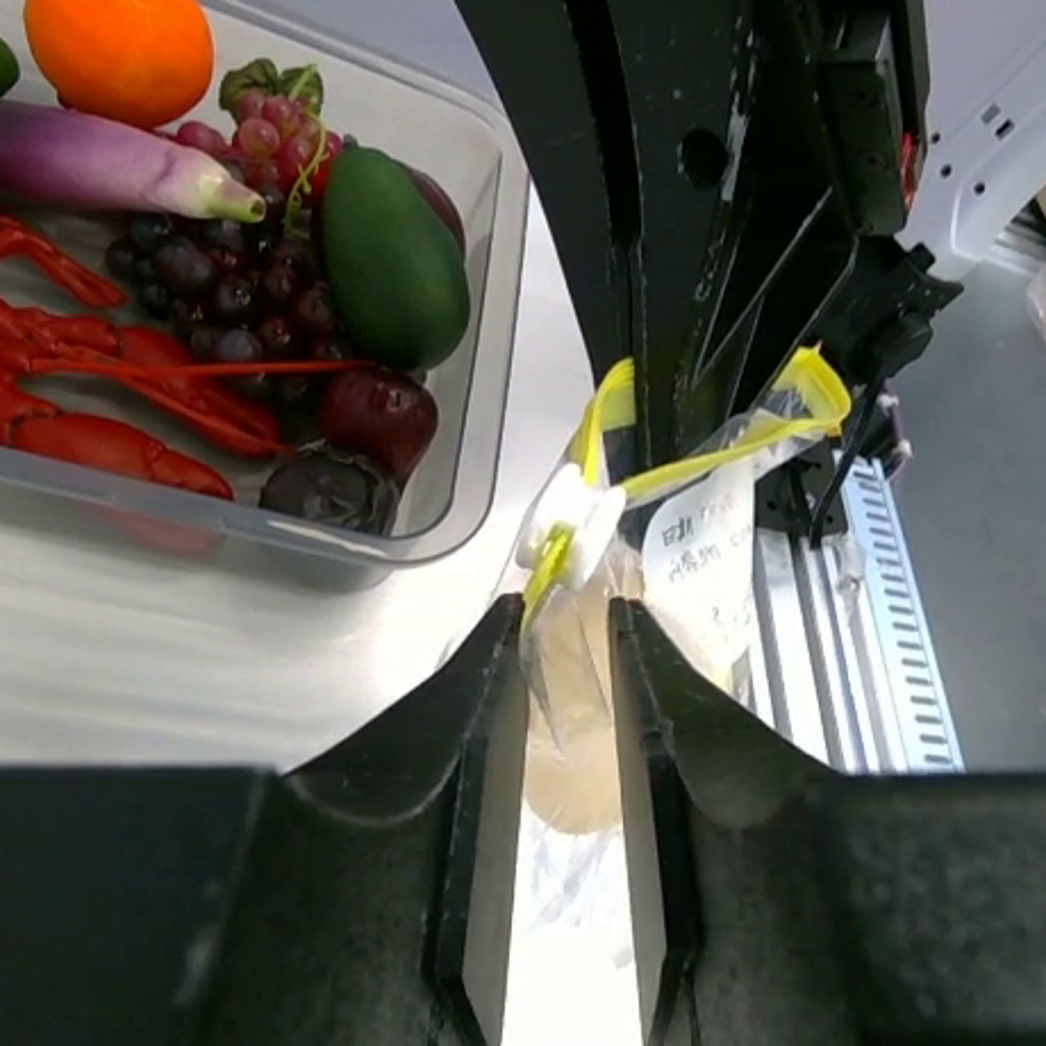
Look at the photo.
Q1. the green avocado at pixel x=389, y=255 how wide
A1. about 0.057 metres

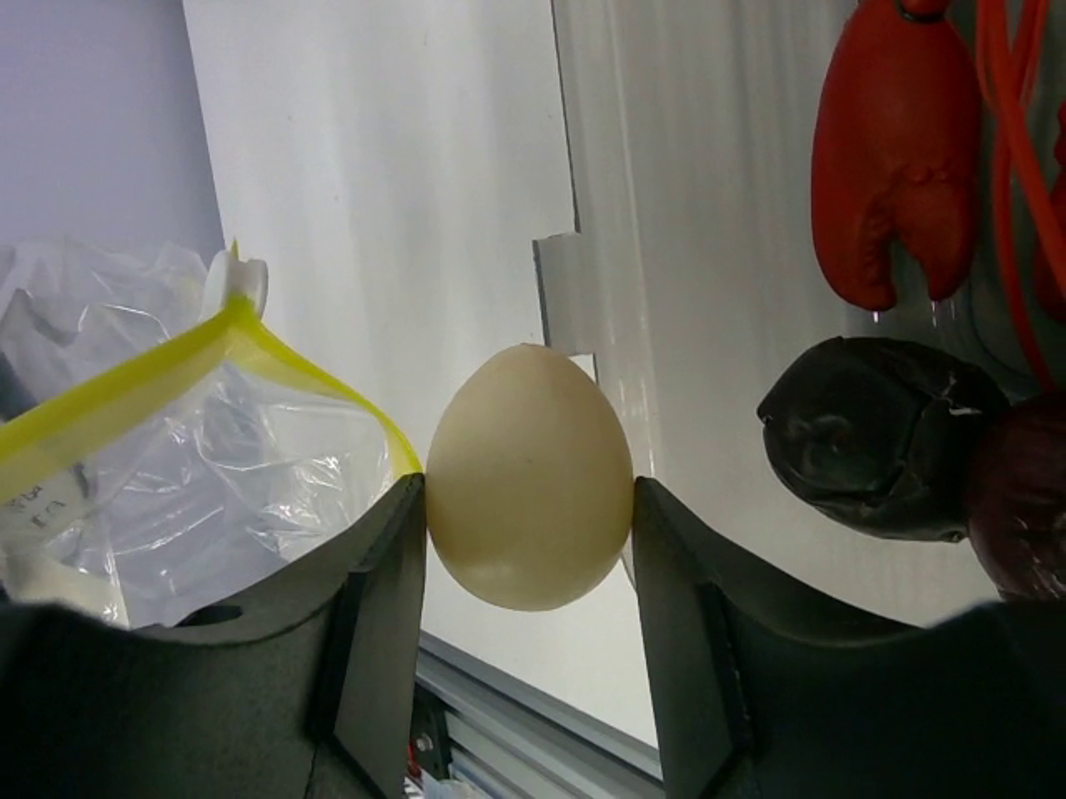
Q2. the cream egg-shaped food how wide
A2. about 0.042 metres

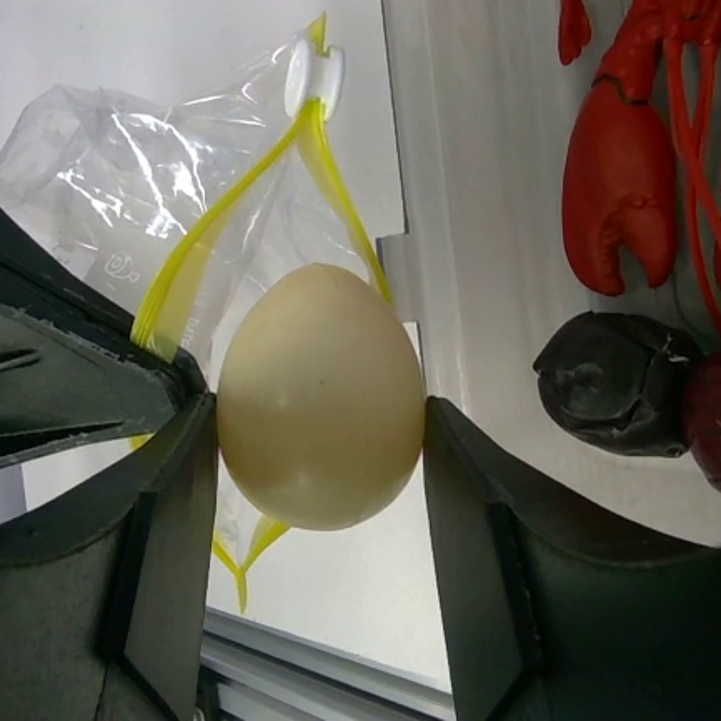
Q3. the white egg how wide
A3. about 0.042 metres

